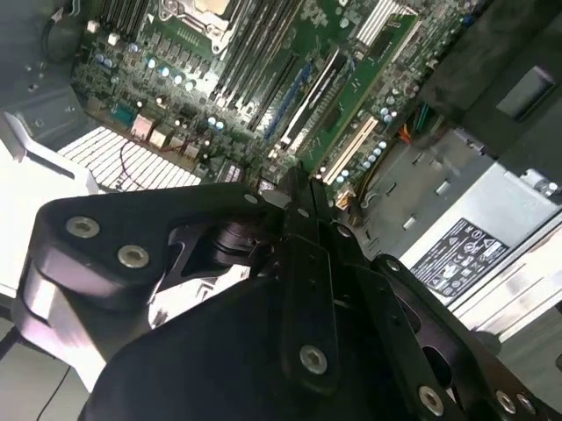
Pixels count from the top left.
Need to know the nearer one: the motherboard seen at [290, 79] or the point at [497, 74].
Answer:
The point at [497, 74].
